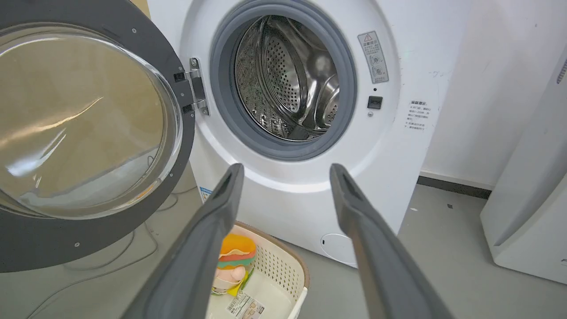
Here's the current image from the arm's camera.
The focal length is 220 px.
3D distance between point (246, 296) and point (489, 87):
0.957 m
point (489, 87) rearward offset from point (246, 296):
0.104 m
deeper object, point (366, 148) vs point (381, 42):
Point (366, 148)
farther from lens, point (382, 14) or point (337, 295):
Point (337, 295)
point (381, 56) distance to camera:
0.342 m
point (366, 148) → point (381, 56) length:
0.167 m
